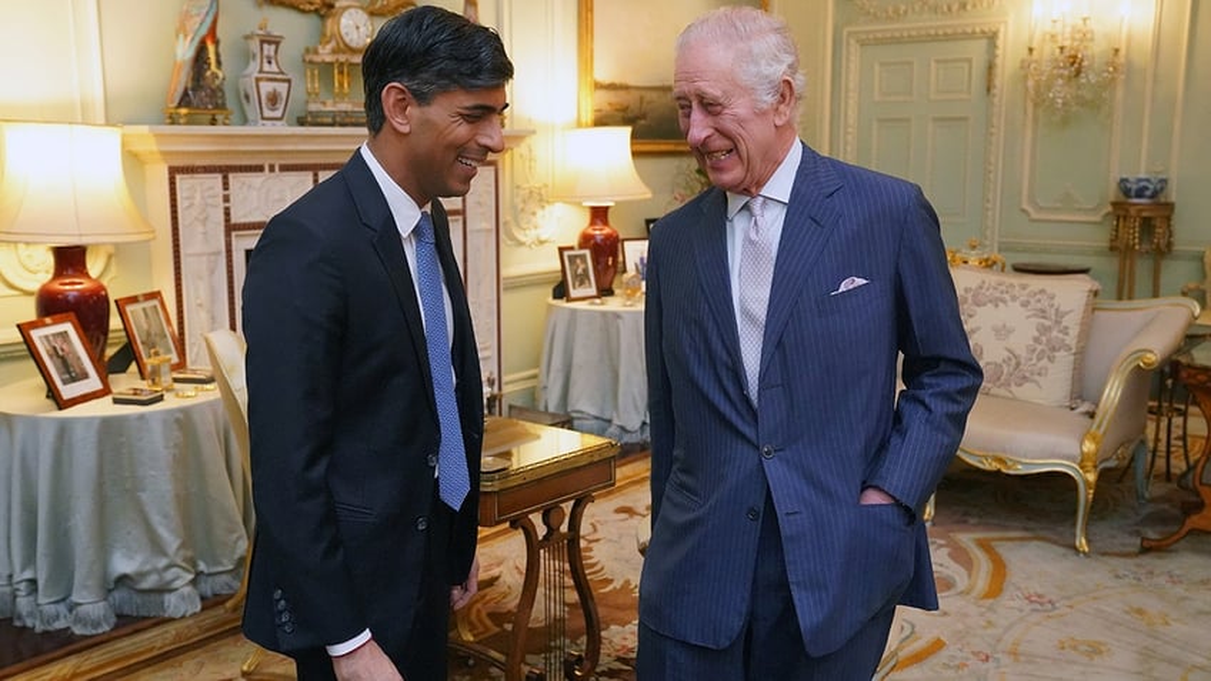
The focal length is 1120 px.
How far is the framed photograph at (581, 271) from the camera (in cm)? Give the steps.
Opposite edges: (574, 246), (581, 300)
Real size: about 29.9 cm
Size in the image = sqrt((581 - 574)^2 + (300 - 246)^2) = 54 px
Distance = focal length * real size / size in the image = 1120 * 29.9 / 54 = 620.1 cm
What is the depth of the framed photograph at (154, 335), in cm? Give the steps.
Opposite edges: (145, 292), (173, 371)
Real size: about 30.3 cm
Size in the image = sqrt((173 - 145)^2 + (371 - 292)^2) = 84 px
Distance = focal length * real size / size in the image = 1120 * 30.3 / 84 = 404.0 cm
